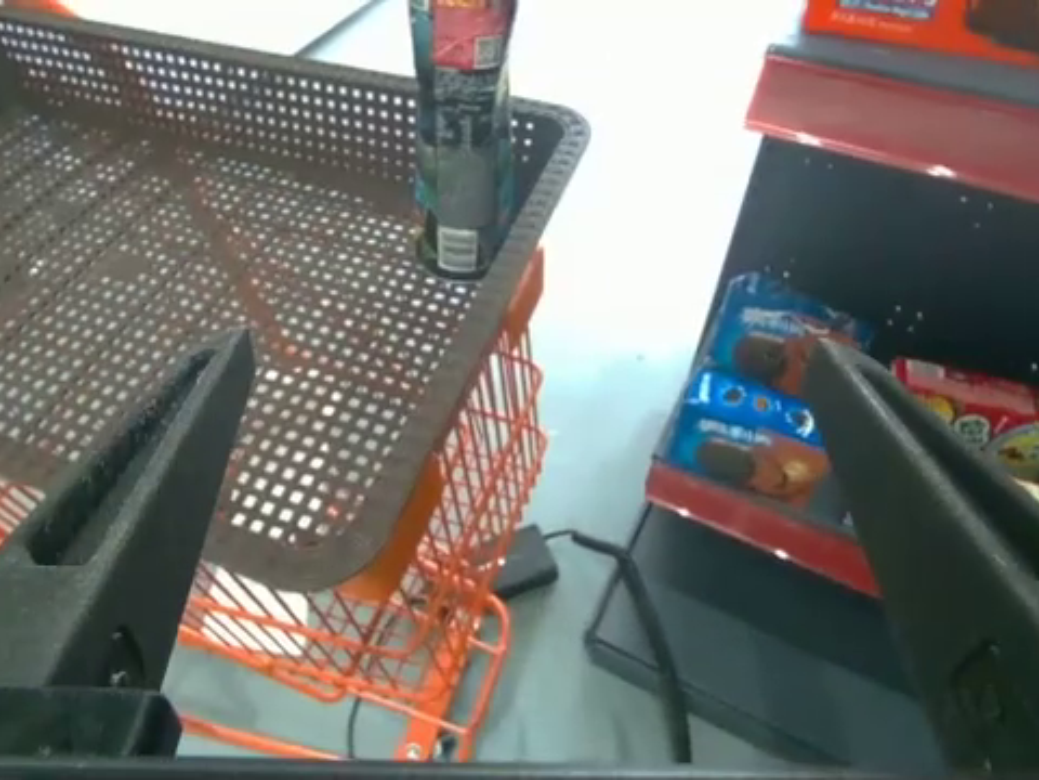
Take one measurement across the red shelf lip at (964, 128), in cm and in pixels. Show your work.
Physical span: about 4.0 cm
Edges: (954, 178), (972, 95)
Span in the image = sqrt((972 - 954)^2 + (178 - 95)^2) = 85 px
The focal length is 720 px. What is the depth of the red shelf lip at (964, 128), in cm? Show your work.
Depth = focal length * physical span / span in the image = 720 * 4.0 / 85 = 33.9 cm
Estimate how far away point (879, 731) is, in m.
0.819
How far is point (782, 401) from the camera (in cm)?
59.6
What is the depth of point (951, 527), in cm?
9.1
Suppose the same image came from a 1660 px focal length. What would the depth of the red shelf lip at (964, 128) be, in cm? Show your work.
Depth = focal length * physical span / span in the image = 1660 * 4.0 / 85 = 78.1 cm
